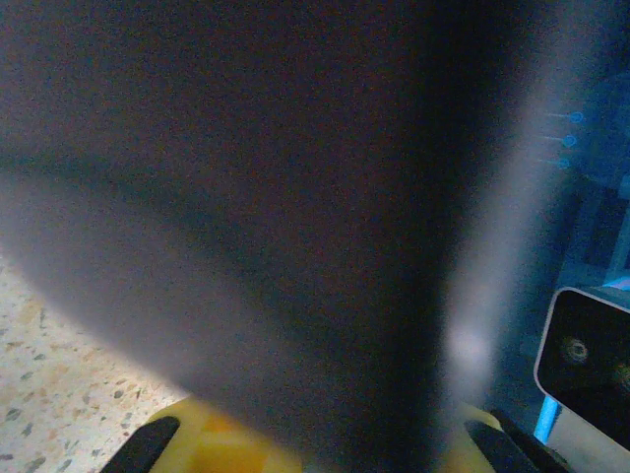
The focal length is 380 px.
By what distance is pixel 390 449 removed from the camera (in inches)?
2.22

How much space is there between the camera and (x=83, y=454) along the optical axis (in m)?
0.092

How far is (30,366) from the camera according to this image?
7.5 cm

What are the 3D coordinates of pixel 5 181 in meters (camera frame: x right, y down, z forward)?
(-0.051, -0.009, 0.063)

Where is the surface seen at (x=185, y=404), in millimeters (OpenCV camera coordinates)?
(-23, 29, 66)

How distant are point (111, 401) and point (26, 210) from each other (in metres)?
0.054

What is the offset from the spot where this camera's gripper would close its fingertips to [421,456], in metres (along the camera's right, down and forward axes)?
(0.015, -0.001, -0.036)

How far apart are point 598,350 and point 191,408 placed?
0.131m

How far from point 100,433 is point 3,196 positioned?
0.064m

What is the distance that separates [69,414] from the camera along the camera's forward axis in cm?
8.5

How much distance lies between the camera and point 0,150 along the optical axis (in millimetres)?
61

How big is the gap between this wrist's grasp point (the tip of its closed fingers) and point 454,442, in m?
0.042

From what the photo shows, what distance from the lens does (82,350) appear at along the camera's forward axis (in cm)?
8.4

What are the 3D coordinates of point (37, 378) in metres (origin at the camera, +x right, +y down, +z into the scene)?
(-0.056, 0.029, 0.077)

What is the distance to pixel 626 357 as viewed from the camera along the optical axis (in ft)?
0.424

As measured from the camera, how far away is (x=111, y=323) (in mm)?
87

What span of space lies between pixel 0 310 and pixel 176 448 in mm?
42

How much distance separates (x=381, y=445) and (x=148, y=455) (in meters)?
0.033

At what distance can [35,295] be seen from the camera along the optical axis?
0.238 ft
